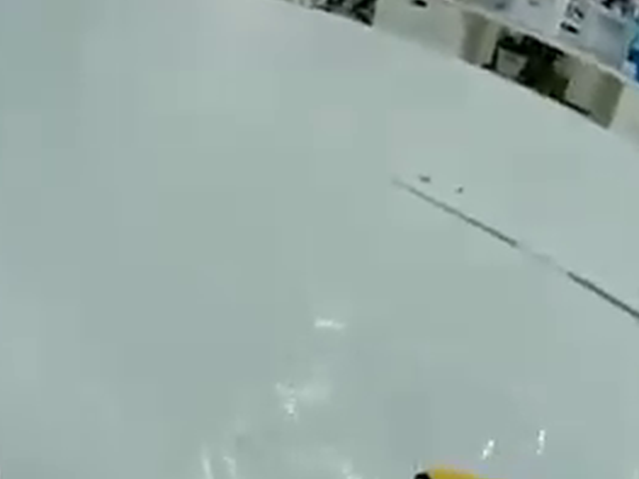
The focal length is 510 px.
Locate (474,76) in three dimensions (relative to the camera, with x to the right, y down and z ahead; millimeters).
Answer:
(304, -298, 906)

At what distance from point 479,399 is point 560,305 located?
0.467 ft

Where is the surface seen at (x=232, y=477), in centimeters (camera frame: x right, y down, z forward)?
(-3.3, 10.2, 20.0)

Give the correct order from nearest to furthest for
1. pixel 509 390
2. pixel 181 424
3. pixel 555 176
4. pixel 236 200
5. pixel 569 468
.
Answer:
pixel 181 424 → pixel 569 468 → pixel 509 390 → pixel 236 200 → pixel 555 176

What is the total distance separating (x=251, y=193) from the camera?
385mm

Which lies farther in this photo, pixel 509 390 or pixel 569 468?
pixel 509 390

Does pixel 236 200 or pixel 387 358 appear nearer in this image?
pixel 387 358

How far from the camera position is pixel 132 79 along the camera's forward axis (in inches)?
20.68

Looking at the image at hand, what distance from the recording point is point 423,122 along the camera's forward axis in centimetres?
61.0

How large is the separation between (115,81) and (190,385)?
1.323 ft

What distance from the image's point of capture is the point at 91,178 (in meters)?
0.349

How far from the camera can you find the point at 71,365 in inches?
8.64

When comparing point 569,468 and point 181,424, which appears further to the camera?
point 569,468

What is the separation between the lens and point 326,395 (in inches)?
9.85

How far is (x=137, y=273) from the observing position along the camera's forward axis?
0.930 ft

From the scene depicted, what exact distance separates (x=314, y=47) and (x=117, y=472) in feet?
2.404

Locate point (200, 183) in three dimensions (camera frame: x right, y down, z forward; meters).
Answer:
(-0.089, -0.042, 0.377)

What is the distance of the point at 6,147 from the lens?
0.356 metres

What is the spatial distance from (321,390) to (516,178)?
0.392 metres

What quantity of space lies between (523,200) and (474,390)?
282 mm

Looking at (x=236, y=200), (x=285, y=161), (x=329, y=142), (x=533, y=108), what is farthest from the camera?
(x=533, y=108)

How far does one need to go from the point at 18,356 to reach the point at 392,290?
227 millimetres

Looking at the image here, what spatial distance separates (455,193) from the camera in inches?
18.56
